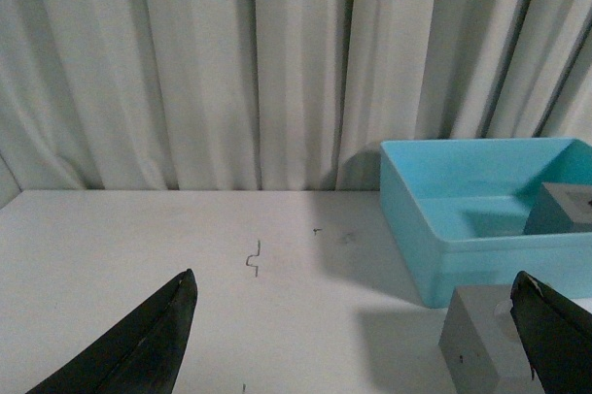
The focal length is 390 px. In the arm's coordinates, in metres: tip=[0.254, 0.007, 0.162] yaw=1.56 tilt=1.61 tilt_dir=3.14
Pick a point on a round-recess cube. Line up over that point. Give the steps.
Round-recess cube: at (481, 348)
Going straight down, the gripper lands: below the picture
Offset right in the picture ≈ 0.129 m
Offset up in the picture ≈ 0.127 m
Picture right, in the arm's axes = (cos(yaw), sin(yaw)) = (cos(1.56), sin(1.56)) = (0.011, 1.000)
Picture up, in the arm's axes = (-sin(yaw), cos(yaw)) = (-1.000, 0.011)
Move = offset right · picture right + offset up · picture up = 0.129 · (0.011, 1.000) + 0.127 · (-1.000, 0.011) = (-0.126, 0.130) m
New position = tip + move = (0.254, 0.007) + (-0.126, 0.130) = (0.128, 0.137) m
Distance to move = √((-0.126)² + 0.130²) = 0.181 m
Lined up before moving (within 0.02 m)? 0.181 ≥ 0.02, so no
